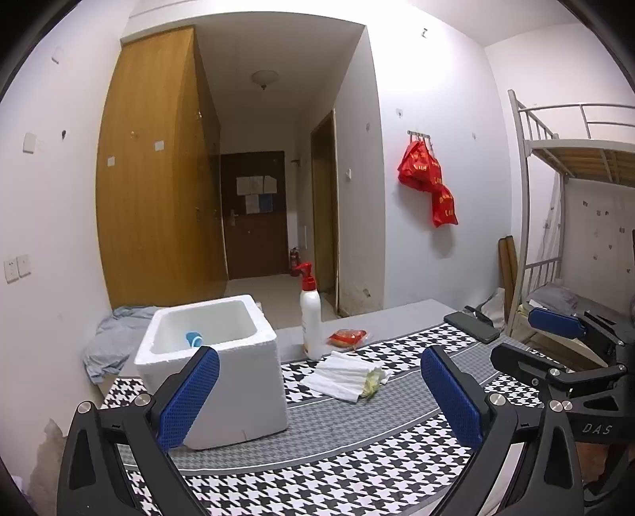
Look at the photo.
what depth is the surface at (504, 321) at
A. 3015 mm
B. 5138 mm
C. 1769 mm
C.
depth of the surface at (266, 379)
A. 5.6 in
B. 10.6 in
B.
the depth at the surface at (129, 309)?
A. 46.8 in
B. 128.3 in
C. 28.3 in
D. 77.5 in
A.
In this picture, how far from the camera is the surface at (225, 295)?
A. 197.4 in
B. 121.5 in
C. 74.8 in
B.
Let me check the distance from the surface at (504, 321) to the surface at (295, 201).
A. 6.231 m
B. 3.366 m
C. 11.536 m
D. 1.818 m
B.
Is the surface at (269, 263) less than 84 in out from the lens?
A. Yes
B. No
B.
